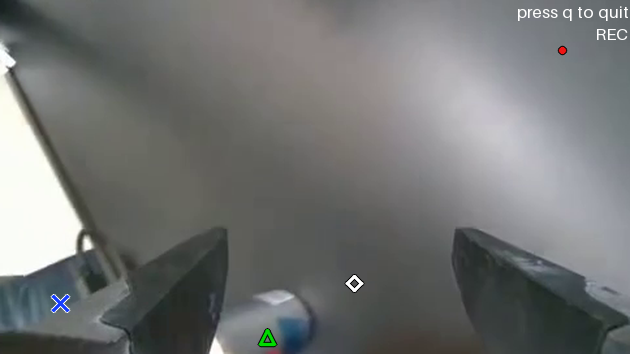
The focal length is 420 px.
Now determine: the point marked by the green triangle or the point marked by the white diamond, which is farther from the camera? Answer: The point marked by the white diamond
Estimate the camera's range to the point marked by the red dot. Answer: About 0.294 m
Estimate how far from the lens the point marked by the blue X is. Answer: About 0.324 m
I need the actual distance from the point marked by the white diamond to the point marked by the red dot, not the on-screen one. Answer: About 0.218 m
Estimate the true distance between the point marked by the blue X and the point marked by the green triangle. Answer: About 0.187 m
